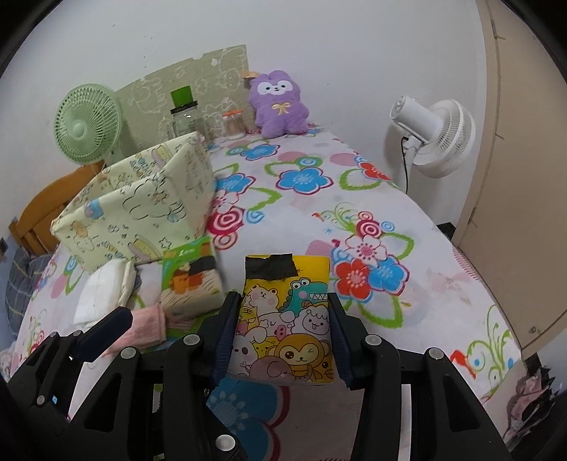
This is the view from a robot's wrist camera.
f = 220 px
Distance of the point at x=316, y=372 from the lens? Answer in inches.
3.3 in
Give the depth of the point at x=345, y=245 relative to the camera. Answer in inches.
7.8 in
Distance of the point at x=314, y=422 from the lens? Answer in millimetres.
97 mm
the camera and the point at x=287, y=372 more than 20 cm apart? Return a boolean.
False
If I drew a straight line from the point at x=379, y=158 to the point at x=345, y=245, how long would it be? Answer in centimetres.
68.3 cm
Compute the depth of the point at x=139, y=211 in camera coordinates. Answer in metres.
0.172 m
